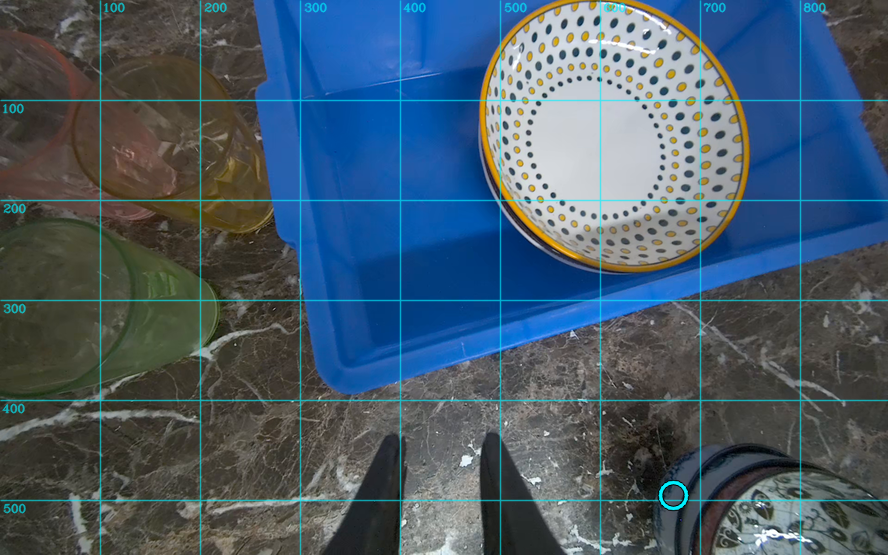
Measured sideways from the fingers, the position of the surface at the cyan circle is 6.1 in right.
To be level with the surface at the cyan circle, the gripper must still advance 2.4 in.
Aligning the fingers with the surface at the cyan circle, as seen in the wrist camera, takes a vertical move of 4.9 in down.
